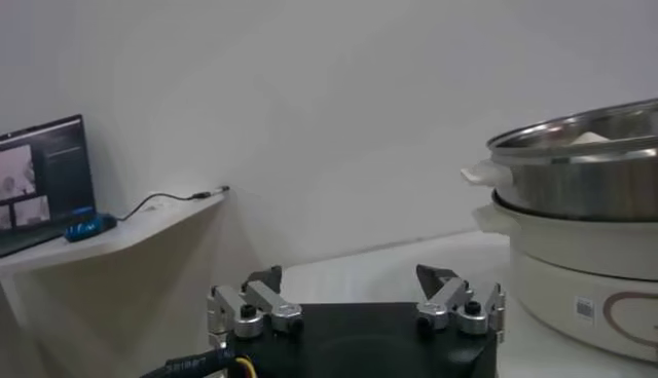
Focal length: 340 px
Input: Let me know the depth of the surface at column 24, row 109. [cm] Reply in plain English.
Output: The surface at column 24, row 109 has a depth from the camera of 80.6 centimeters.
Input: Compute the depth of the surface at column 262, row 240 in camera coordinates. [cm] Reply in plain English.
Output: Seen from the camera, the surface at column 262, row 240 lies at a depth of 80.3 centimeters.
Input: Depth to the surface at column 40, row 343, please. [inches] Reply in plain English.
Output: The depth of the surface at column 40, row 343 is 36.9 inches.
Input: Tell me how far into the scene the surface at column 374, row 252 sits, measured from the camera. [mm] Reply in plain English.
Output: Looking through the camera, the surface at column 374, row 252 is about 753 millimeters away.
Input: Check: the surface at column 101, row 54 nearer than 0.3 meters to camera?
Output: No.
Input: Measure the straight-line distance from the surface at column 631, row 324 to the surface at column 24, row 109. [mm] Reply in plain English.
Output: The distance of the surface at column 631, row 324 from the surface at column 24, row 109 is about 1176 millimeters.
